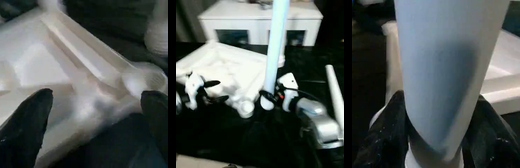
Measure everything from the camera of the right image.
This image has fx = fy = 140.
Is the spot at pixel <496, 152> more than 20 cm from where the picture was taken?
no
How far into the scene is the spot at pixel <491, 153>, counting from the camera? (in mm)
66 mm
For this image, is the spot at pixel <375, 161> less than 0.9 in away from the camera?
no
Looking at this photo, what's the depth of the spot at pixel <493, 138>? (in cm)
6.6 cm
